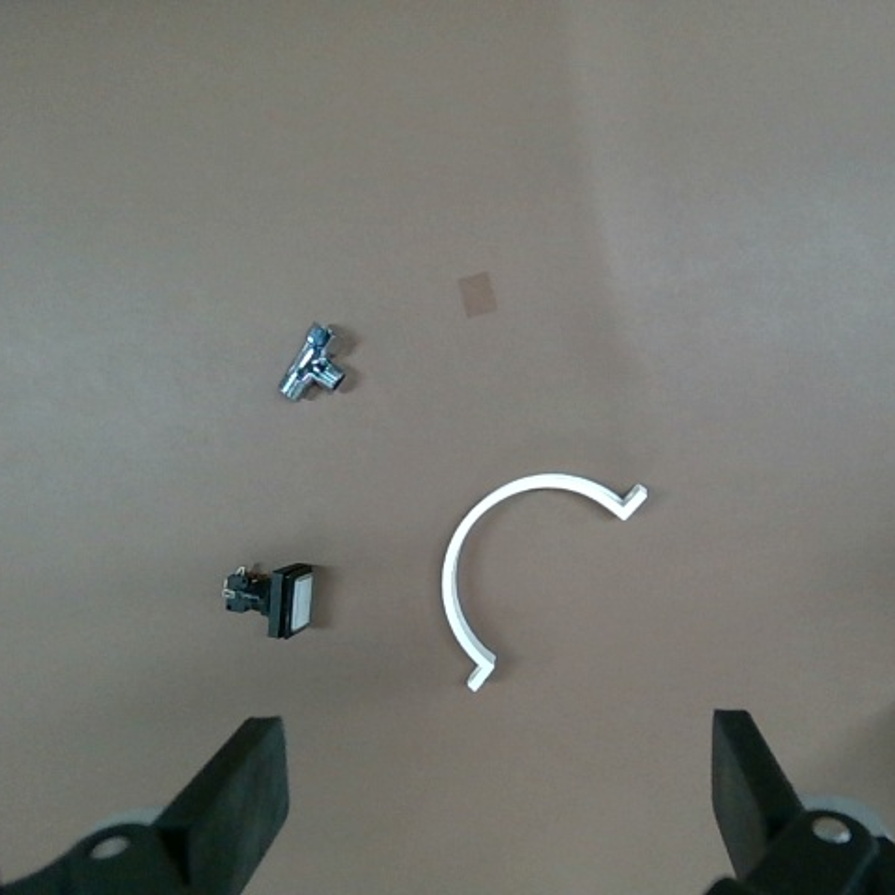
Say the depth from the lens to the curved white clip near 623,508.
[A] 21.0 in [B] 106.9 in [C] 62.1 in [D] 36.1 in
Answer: A
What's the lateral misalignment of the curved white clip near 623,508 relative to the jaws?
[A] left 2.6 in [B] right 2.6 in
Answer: B
